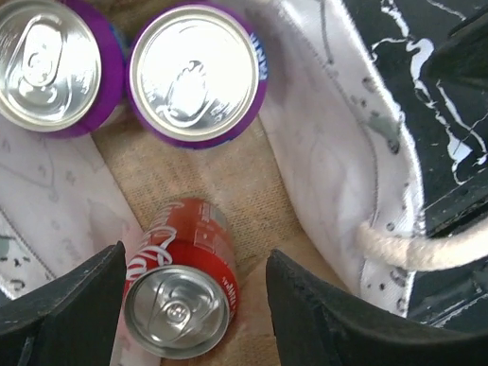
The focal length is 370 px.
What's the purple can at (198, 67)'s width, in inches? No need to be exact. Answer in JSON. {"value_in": 2}
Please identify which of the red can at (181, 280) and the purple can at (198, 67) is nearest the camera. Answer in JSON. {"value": "purple can"}
